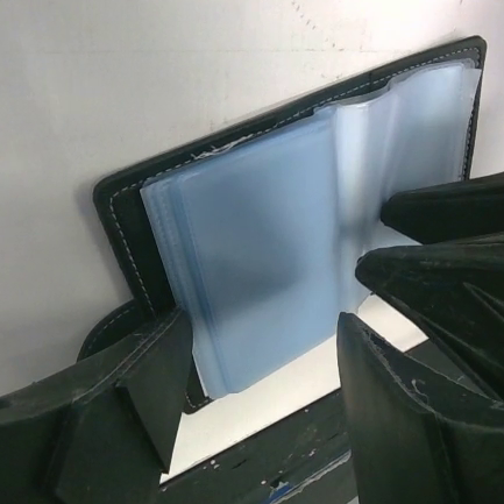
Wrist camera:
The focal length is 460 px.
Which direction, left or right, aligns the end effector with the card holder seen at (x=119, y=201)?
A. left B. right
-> A
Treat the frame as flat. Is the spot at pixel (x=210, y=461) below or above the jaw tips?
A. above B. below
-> B
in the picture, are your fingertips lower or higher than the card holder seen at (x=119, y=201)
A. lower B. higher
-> A
